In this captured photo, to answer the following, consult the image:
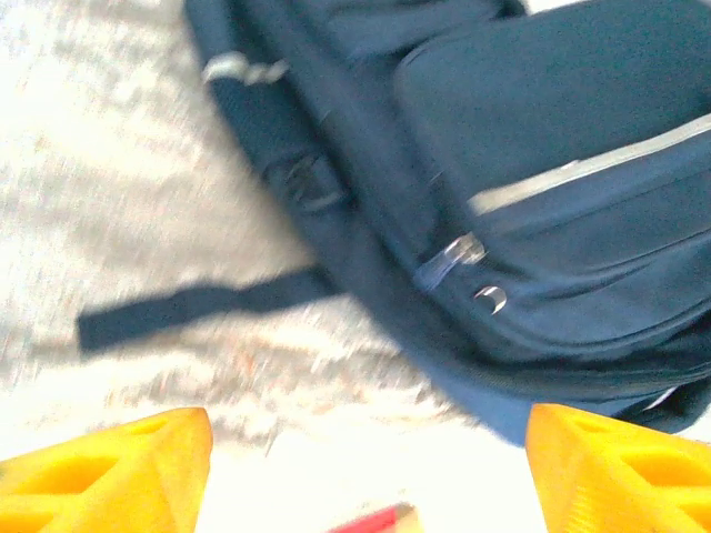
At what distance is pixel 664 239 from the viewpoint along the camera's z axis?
23.6cm

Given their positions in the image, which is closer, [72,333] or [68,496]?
[68,496]

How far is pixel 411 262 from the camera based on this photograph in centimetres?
23.9

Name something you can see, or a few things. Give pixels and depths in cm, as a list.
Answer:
- loose strap (201,305): 26.4 cm

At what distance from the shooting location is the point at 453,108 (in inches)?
8.83

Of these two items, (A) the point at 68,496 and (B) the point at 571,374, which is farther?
(B) the point at 571,374

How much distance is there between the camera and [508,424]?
25.0 centimetres

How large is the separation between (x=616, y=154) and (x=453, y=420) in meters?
0.18

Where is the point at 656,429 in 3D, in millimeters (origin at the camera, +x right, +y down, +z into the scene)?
(179, 96, 254)

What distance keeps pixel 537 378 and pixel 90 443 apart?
0.22 meters

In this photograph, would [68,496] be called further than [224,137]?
No

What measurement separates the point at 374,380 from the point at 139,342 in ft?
0.47

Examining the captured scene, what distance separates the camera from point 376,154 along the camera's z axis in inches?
9.39

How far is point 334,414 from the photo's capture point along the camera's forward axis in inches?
10.35

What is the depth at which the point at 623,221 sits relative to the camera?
0.755ft

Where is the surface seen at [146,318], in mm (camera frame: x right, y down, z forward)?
(-121, 30, 254)

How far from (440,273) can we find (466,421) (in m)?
0.12

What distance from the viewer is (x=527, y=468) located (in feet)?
0.92
